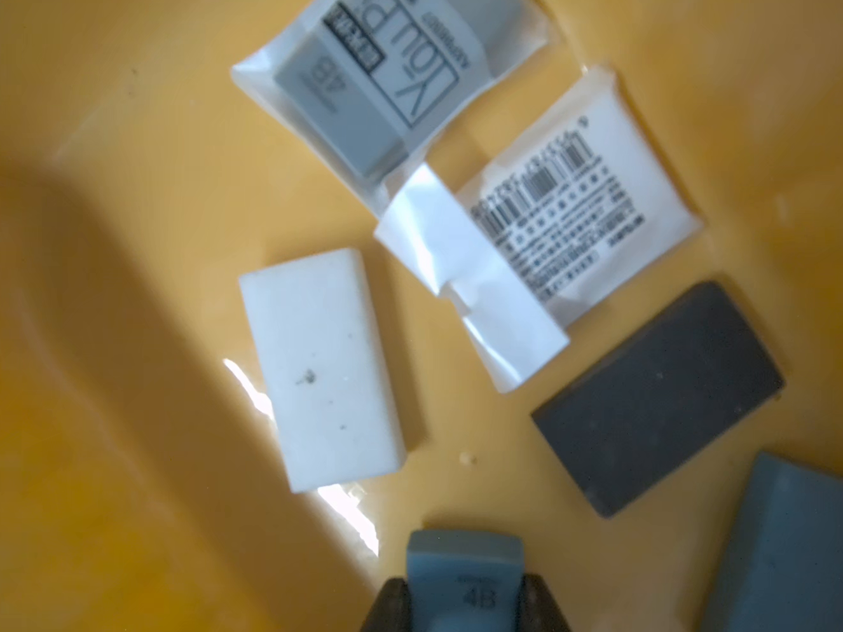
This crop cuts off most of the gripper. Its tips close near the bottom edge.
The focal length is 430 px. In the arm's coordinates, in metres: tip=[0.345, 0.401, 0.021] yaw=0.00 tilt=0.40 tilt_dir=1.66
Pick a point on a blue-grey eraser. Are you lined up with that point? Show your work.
Blue-grey eraser: pixel (463, 558)
Going straight down, the gripper lands at: (454, 605)
Offset right in the picture ≈ 0.002 m
Offset up in the picture ≈ 0.014 m
Picture right, in the arm's axes = (cos(yaw), sin(yaw)) = (cos(0.00), sin(0.00)) = (1.000, 0.000)
Picture up, in the arm's axes = (-sin(yaw), cos(yaw)) = (0.000, 1.000)
Move = offset right × picture right + offset up × picture up = 0.002 × (1.000, 0.000) + 0.014 × (0.000, 1.000) = (0.002, 0.014) m
Target = tip + move = (0.345, 0.401) + (0.002, 0.014) = (0.347, 0.415) m
Distance to move = √(0.002² + 0.014²) = 0.014 m
Lined up (within 0.02 m)? 0.014 < 0.02, so yes
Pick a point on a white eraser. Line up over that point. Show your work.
White eraser: pixel (323, 370)
Going straight down, the gripper lands at: (454, 605)
Offset right in the picture ≈ -0.027 m
Offset up in the picture ≈ 0.049 m
Picture right, in the arm's axes = (cos(yaw), sin(yaw)) = (cos(0.00), sin(0.00)) = (1.000, 0.000)
Picture up, in the arm's axes = (-sin(yaw), cos(yaw)) = (0.000, 1.000)
Move = offset right × picture right + offset up × picture up = -0.027 × (1.000, 0.000) + 0.049 × (0.000, 1.000) = (-0.027, 0.049) m
Target = tip + move = (0.345, 0.401) + (-0.027, 0.049) = (0.318, 0.450) m
Distance to move = √((-0.027)² + 0.049²) = 0.056 m
Already lined up (within 0.02 m)? 0.056 ≥ 0.02, so no
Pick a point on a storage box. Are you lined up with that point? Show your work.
Storage box: pixel (37, 446)
Going straight down, the gripper lands at: (454, 605)
Offset right in the picture ≈ -0.081 m
Offset up in the picture ≈ 0.036 m
Picture right, in the arm's axes = (cos(yaw), sin(yaw)) = (cos(0.00), sin(0.00)) = (1.000, 0.000)
Picture up, in the arm's axes = (-sin(yaw), cos(yaw)) = (0.000, 1.000)
Move = offset right × picture right + offset up × picture up = -0.081 × (1.000, 0.000) + 0.036 × (0.000, 1.000) = (-0.081, 0.036) m
Target = tip + move = (0.345, 0.401) + (-0.081, 0.036) = (0.264, 0.437) m
Distance to move = √((-0.081)² + 0.036²) = 0.089 m
Lined up (within 0.02 m)? 0.089 ≥ 0.02, so no
